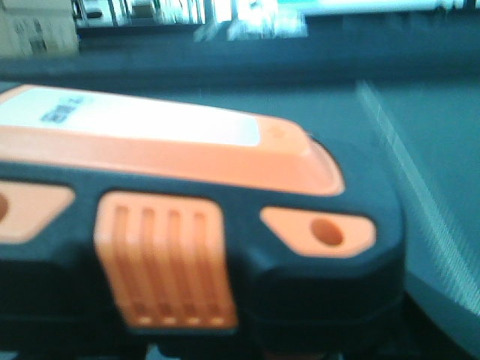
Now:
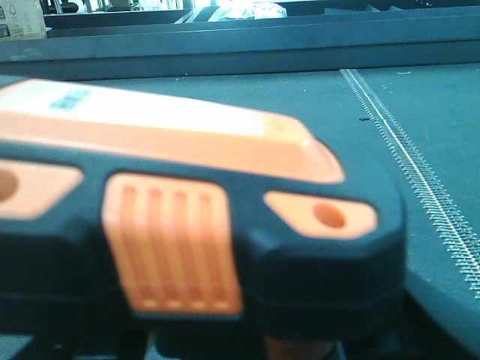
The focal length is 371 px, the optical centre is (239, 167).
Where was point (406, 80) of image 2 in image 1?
[418, 93]
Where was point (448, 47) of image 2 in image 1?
[460, 61]
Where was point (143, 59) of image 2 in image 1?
[168, 72]
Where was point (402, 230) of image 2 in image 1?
on the gripper
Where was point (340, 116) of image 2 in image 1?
[351, 128]
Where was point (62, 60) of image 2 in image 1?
[94, 73]
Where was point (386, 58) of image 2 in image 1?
[399, 71]
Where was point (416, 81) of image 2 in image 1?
[428, 94]
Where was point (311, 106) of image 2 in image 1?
[325, 118]
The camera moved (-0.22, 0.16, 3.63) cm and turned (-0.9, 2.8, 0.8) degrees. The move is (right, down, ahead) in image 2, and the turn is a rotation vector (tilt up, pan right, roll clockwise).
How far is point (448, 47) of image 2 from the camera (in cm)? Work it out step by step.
Match in image 1: (460, 61)
Lens distortion: small
With the camera's turn undone = (460, 61) rotated by (0.9, -2.8, -0.8) degrees = (436, 55)
Disparity in x = 436 − 448 = -12 px
Pixels from centre = 436 − 239 = 197 px
Depth = (focal length × move right − pixels from centre × move ahead) ÷ disparity = (371 × (-0.22) − 197 × 3.63) ÷ (-12) = (-81.62 − 715.11) ÷ (-12) = -796.73 ÷ (-12) = 66.4 cm
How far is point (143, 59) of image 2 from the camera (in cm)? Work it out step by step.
Match in image 1: (168, 72)
Lens distortion: small
With the camera's turn undone = (168, 72) rotated by (0.9, -2.8, -0.8) degrees = (147, 66)
Disparity in y = 66 − 59 = 7 px, too small to triangulate
Depth by eye ≈ 67.4 cm
